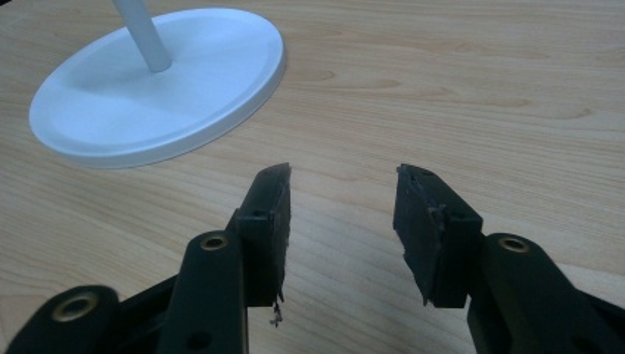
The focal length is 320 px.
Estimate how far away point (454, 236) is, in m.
0.072
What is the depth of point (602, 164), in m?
0.170
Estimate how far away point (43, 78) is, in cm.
30.6
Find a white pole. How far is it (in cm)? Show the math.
Location: (148, 46)
Opposite edges: (132, 38), (153, 27)
Size in the image = sqrt((153 - 132)^2 + (38 - 27)^2) = 24 px
Physical size ≈ 1.8 cm
Depth = focal length * physical size / size in the image = 320 * 1.8 / 24 = 24.0 cm
